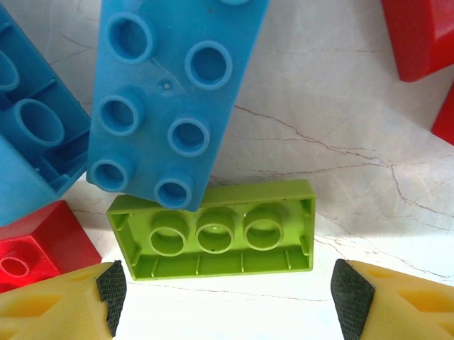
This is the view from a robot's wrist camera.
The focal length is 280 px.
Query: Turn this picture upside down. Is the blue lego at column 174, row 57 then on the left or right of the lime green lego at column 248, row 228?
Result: right
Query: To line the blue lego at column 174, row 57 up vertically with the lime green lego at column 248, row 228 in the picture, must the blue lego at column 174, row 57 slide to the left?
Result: no
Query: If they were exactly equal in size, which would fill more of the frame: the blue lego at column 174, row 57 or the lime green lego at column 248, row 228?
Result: the blue lego
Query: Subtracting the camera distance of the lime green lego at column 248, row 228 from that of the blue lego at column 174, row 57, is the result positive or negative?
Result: negative
